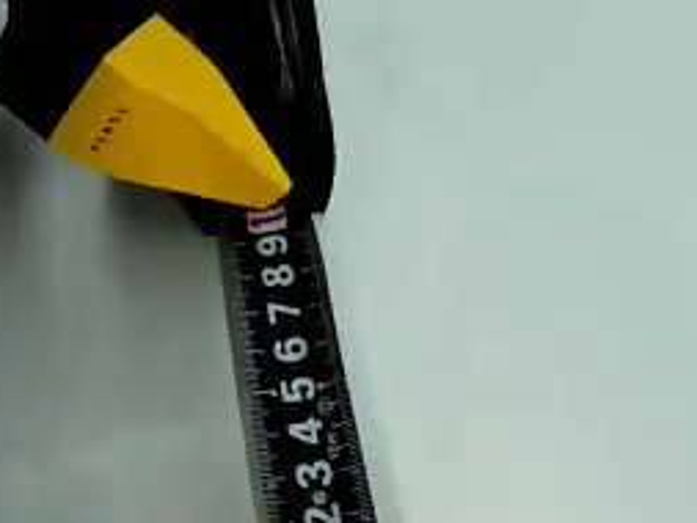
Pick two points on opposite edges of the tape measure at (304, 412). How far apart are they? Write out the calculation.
Real size: about 2.2 cm
Edge pixels: (246, 424), (349, 403)
Size in pixels = sqrt((349 - 246)^2 + (424 - 403)^2) = 105 px
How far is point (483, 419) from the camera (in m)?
0.141
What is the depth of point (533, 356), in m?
0.147
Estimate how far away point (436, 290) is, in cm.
15.5
